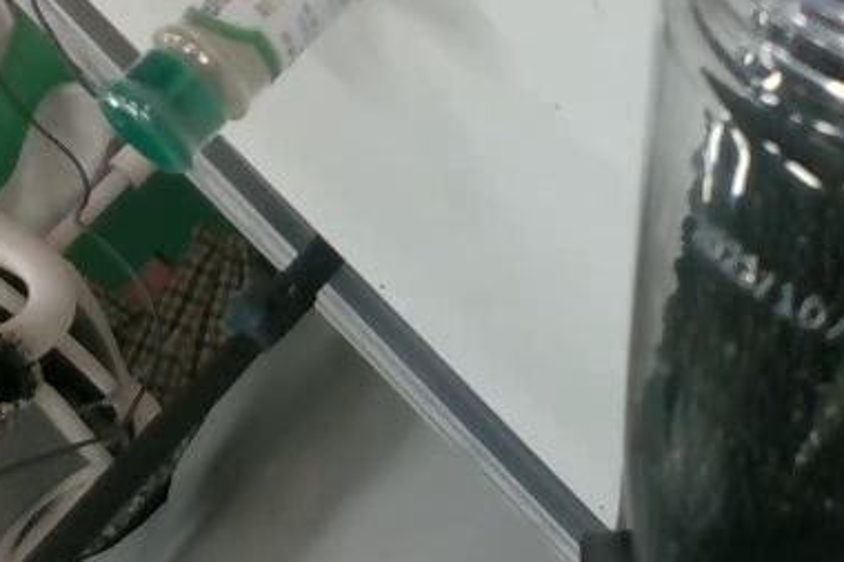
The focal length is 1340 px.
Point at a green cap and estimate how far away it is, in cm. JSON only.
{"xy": [163, 107], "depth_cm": 42.8}
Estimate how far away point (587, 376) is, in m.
0.66
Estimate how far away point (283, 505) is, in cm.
187.1
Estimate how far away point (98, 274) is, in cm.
211.8
